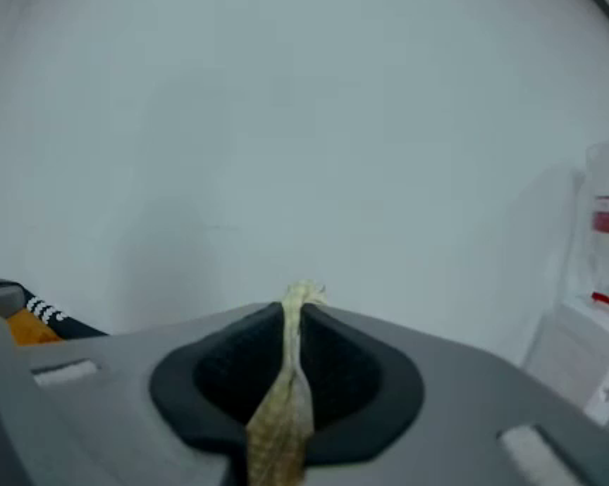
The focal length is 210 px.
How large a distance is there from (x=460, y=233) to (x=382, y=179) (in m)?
0.237

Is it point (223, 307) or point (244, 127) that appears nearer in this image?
point (244, 127)

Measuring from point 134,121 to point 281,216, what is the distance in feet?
1.368

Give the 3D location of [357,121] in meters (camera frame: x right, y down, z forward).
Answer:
(0.110, -0.239, 0.375)

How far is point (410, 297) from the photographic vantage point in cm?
47.8

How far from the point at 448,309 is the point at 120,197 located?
85.5cm

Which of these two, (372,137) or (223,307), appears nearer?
(372,137)

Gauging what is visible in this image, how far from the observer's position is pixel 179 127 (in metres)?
0.367

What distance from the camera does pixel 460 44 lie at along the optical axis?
1.041 ft

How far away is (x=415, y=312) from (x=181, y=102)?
723 mm

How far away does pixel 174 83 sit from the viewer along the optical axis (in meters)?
0.338

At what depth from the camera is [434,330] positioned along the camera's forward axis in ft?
1.663

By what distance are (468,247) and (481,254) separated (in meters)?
0.052

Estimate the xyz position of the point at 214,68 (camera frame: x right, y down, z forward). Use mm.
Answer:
(-193, -366, 334)

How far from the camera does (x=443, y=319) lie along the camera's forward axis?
50.0 centimetres

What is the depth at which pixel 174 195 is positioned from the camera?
405 mm

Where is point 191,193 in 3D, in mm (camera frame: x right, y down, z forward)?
(-240, -98, 406)

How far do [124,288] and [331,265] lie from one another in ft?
1.727

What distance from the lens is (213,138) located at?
1.237 ft

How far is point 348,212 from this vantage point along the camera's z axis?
1.388 feet
